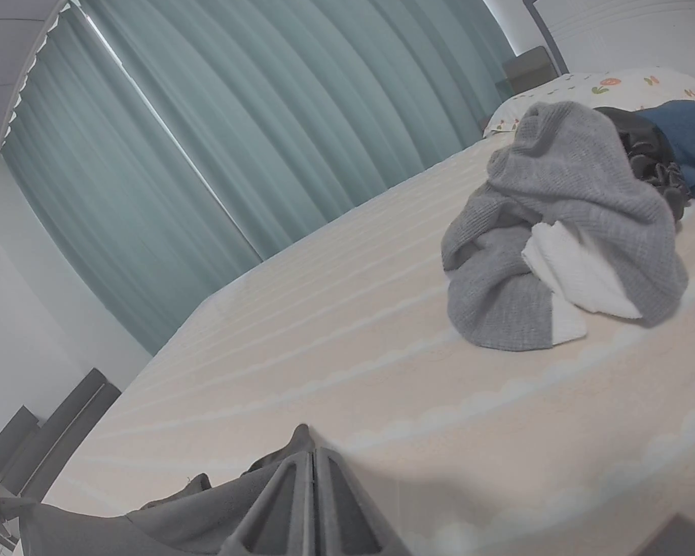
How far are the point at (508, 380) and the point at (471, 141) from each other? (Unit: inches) 55.6
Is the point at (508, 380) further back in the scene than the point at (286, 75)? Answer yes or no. No
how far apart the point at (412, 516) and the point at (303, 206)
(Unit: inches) 54.4
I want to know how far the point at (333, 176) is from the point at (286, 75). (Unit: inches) 21.9
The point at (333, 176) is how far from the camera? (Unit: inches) 51.6
